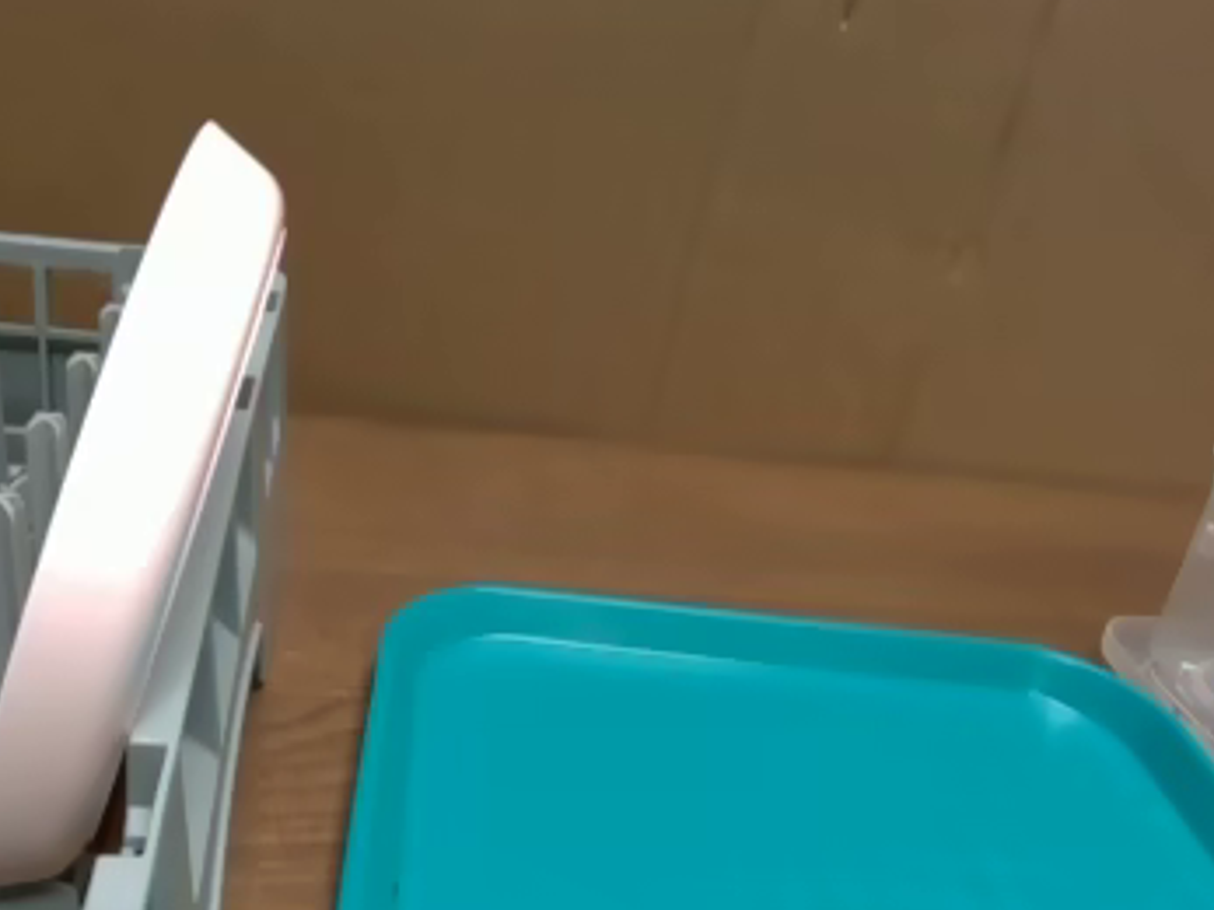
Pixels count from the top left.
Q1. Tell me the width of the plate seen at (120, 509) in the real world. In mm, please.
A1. ~22 millimetres

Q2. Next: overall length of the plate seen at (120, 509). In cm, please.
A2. ~15.1 centimetres

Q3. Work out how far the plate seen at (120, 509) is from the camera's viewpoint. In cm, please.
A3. ~19.3 centimetres

